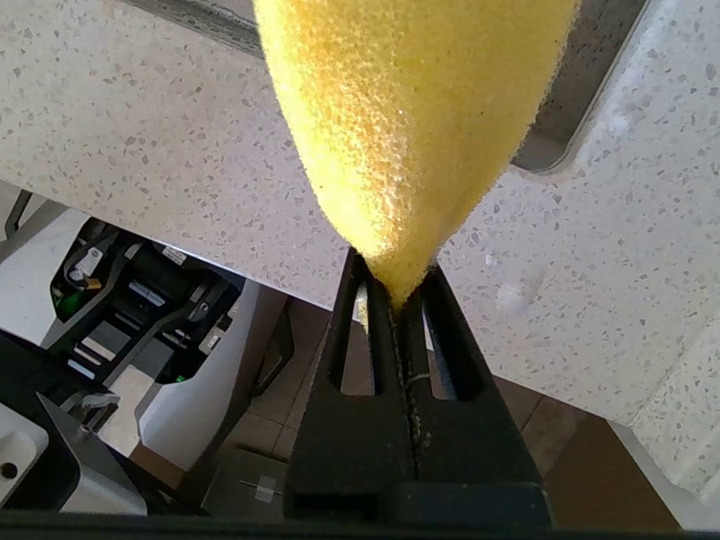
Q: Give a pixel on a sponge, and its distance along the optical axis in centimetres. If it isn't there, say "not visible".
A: [409, 113], 8.8 centimetres
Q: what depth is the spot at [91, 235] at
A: about 91.1 centimetres
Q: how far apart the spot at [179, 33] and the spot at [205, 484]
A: about 113.1 centimetres
